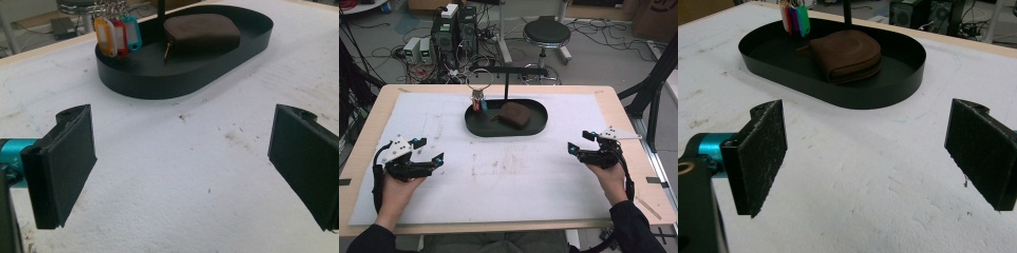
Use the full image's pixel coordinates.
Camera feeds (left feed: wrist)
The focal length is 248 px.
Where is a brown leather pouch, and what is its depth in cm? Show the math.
Pixel: (201, 32)
Endpoints: (168, 38), (238, 28)
Size in pixels = √((238 − 168)² + (38 − 28)²) = 71 px
Actual size ≈ 10.6 cm
Distance = focal length × actual size ÷ size in pixels = 248 × 10.6 ÷ 71 = 37.0 cm
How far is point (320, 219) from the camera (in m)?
0.075
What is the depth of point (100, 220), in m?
0.167
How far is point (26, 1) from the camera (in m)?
1.548
